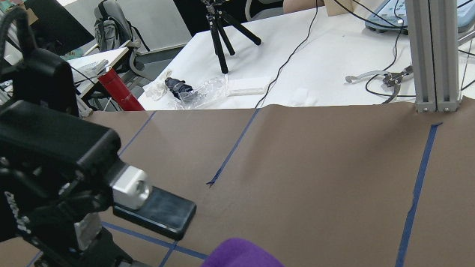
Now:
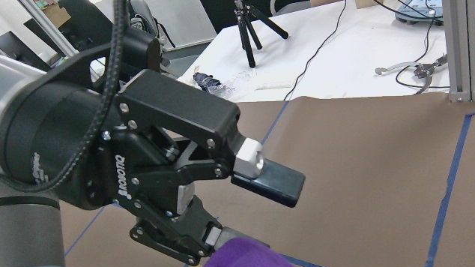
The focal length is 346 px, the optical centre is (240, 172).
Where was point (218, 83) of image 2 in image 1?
[190, 89]
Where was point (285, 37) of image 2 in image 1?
[258, 43]
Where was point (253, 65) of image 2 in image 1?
[226, 71]
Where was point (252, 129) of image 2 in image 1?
[221, 137]
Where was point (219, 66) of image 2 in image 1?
[191, 71]
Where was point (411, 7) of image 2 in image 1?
[380, 16]
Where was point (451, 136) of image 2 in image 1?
[417, 147]
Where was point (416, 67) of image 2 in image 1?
[385, 75]
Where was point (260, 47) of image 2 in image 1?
[233, 53]
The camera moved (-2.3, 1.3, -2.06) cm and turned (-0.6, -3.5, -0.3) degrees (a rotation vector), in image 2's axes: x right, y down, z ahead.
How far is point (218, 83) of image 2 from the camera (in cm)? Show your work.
In image 1: (190, 89)
Lens distortion: small
Corrected for the turn = (190, 89) rotated by (0.6, 3.5, 0.3) degrees = (212, 86)
Parallax in x = 212 - 218 = -6 px, too small to triangulate
Depth: about 131.0 cm
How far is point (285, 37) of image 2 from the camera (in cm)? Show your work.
In image 1: (258, 43)
Lens distortion: small
Corrected for the turn = (258, 43) rotated by (0.6, 3.5, 0.3) degrees = (280, 38)
Parallax in x = 280 - 285 = -5 px, too small to triangulate
Depth: about 133.2 cm
